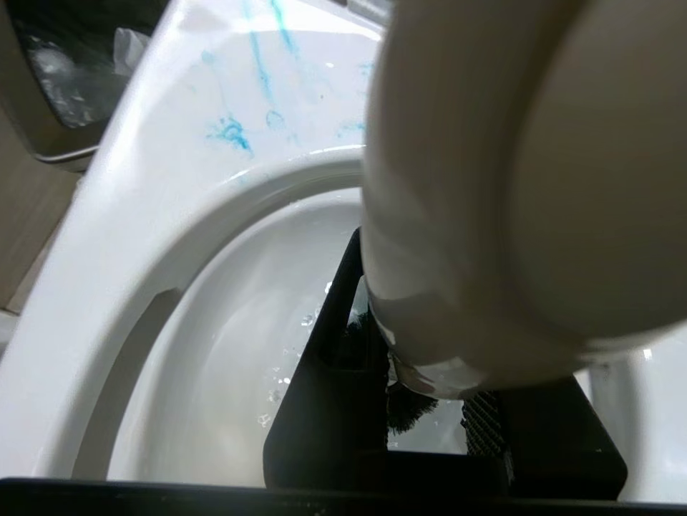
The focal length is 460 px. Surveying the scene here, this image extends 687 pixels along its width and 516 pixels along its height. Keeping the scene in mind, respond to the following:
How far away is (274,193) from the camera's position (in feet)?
0.902

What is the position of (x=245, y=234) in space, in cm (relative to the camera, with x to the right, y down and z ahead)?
(-6.1, -1.5, 29.9)

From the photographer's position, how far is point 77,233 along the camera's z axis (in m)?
0.255

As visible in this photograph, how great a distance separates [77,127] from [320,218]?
236 millimetres

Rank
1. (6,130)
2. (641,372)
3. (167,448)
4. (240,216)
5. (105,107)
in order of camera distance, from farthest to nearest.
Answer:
(6,130)
(105,107)
(167,448)
(240,216)
(641,372)

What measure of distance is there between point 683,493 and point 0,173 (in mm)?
725

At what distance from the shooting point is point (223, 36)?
24.6cm

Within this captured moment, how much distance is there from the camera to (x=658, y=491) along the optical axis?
0.708ft

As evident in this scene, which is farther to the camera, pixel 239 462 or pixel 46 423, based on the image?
pixel 239 462

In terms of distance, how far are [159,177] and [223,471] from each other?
0.749ft

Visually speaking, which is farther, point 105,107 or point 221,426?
point 105,107

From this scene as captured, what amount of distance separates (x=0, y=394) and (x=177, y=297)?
0.323 feet

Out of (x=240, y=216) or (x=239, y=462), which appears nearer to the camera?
(x=240, y=216)

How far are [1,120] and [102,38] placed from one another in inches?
6.73

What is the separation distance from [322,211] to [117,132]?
126 mm

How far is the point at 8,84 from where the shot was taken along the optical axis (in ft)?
1.295

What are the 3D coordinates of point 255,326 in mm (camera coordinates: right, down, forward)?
(-66, 52, 356)

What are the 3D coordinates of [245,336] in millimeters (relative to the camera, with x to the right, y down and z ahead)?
(-72, 59, 355)

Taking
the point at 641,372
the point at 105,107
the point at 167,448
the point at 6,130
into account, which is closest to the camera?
the point at 641,372

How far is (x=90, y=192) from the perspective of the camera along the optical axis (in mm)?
251

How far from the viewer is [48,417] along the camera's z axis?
0.251m

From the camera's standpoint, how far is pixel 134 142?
25.5 centimetres

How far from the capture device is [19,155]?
1.968 ft
